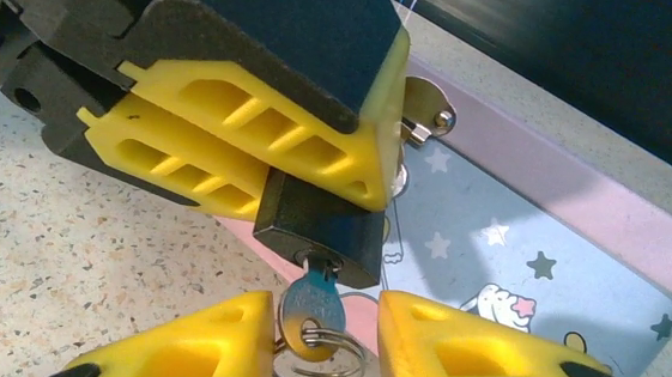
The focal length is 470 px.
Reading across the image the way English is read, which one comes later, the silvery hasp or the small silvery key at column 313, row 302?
The silvery hasp
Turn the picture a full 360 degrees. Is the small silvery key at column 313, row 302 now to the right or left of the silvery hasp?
Left
